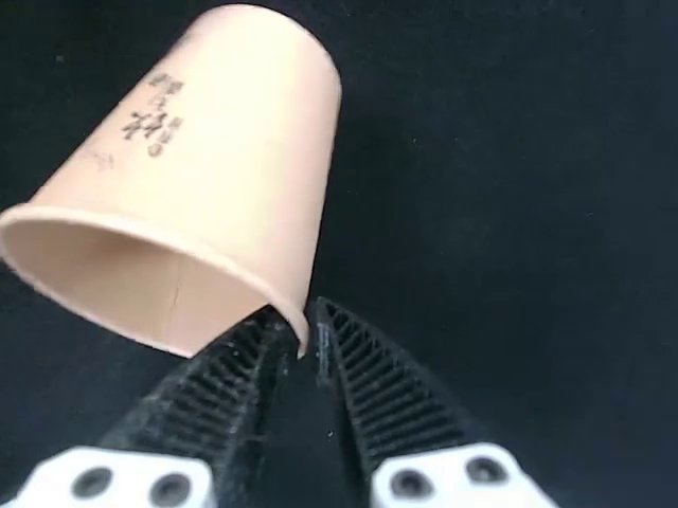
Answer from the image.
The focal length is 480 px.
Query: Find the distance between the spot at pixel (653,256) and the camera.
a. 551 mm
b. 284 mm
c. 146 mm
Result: b
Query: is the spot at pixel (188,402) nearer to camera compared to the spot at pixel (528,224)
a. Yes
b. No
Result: a
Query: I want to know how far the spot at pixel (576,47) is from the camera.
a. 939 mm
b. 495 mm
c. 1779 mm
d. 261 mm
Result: d
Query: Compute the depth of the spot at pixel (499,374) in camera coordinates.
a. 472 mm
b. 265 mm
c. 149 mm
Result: b
